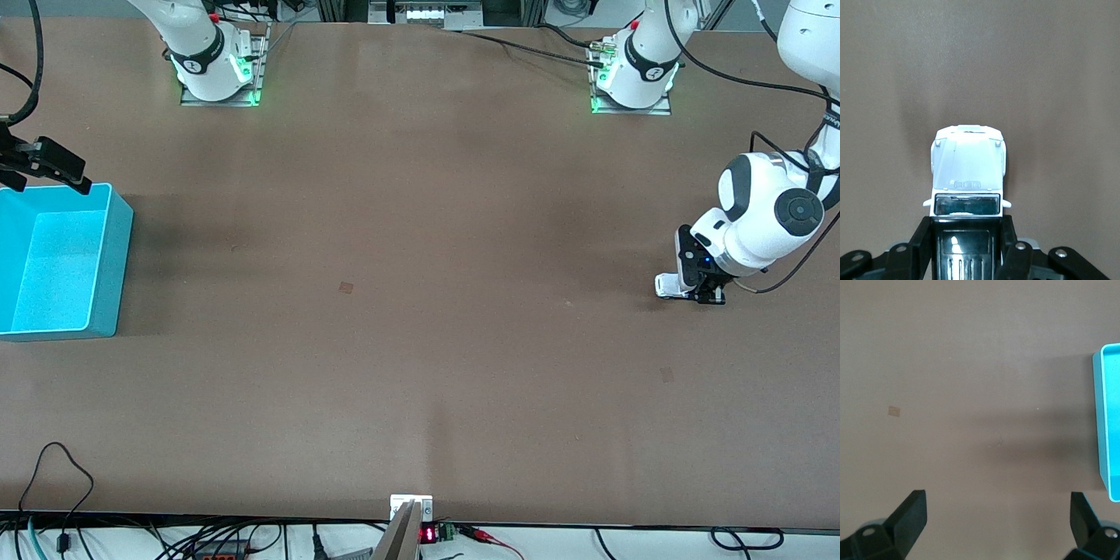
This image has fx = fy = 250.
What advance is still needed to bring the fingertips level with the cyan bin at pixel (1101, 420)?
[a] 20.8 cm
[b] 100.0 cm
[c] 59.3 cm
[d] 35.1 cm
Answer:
[d]
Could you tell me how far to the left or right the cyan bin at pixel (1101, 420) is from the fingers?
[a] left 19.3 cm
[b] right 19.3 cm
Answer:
[b]
